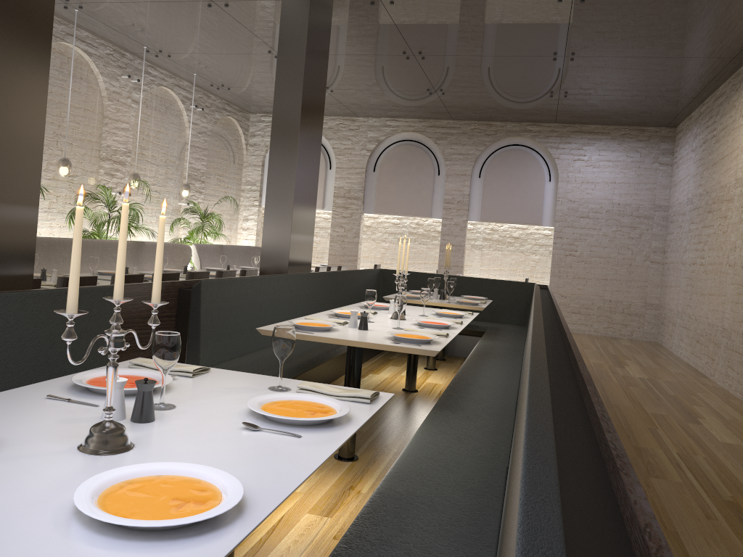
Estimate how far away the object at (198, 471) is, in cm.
127.5
